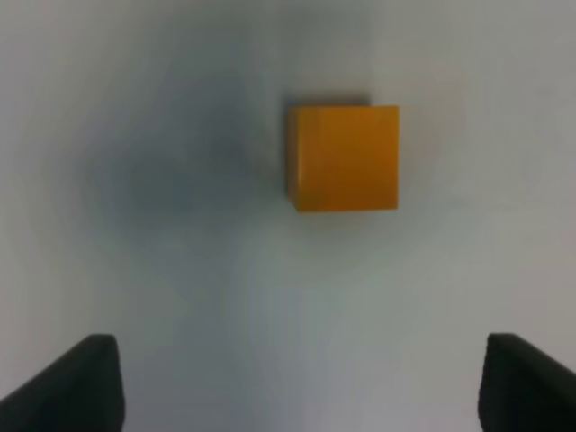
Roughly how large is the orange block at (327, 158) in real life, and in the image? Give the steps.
Physical size ≈ 4.9 cm
Edges: (287, 158), (398, 158)
Size in the image = 398 - 287 = 111 px
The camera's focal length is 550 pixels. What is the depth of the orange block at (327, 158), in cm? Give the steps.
Distance = focal length × physical size / size in the image = 550 × 4.9 / 111 = 24.3 cm
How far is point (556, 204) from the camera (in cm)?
28.1
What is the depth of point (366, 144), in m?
0.223
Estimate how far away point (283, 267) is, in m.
0.271
